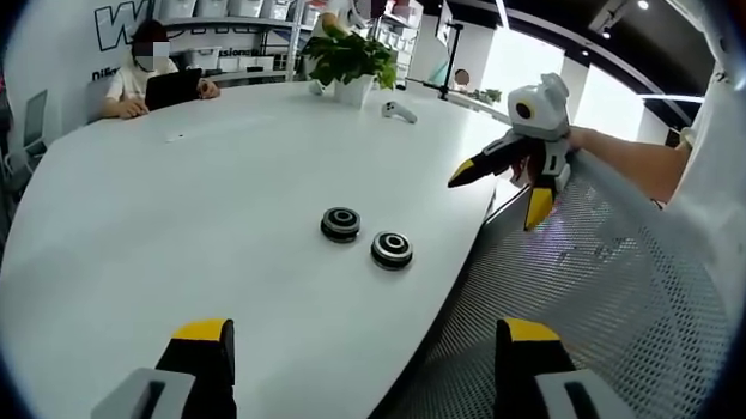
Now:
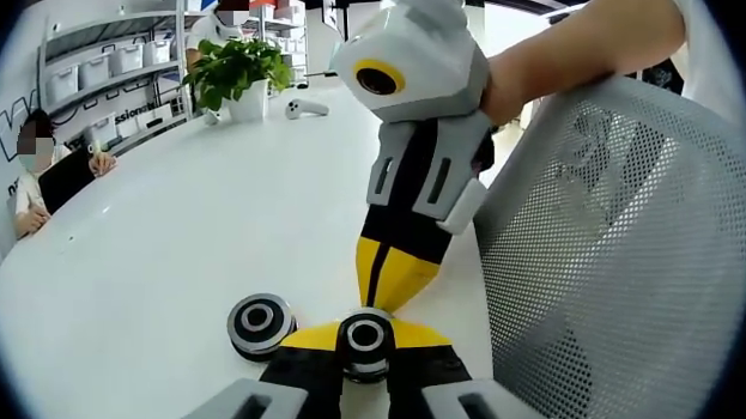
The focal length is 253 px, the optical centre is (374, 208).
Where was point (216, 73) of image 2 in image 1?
[334, 56]
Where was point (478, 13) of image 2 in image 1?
[582, 72]
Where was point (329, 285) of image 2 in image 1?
[382, 222]
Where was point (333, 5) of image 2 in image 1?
[449, 23]
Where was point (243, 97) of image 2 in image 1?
[351, 84]
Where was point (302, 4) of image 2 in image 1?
[420, 7]
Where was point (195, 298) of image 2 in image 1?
[298, 201]
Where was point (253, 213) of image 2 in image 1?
[345, 171]
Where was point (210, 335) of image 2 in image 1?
[303, 220]
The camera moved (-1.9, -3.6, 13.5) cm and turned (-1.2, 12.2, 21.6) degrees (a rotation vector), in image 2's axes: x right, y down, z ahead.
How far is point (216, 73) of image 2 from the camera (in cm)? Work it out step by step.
Same point in image 1: (334, 56)
Lens distortion: too large to triangulate
Estimated depth: about 56.2 cm
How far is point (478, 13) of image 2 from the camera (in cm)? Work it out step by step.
Same point in image 1: (582, 72)
Lens distortion: too large to triangulate
Estimated depth: about 396.8 cm
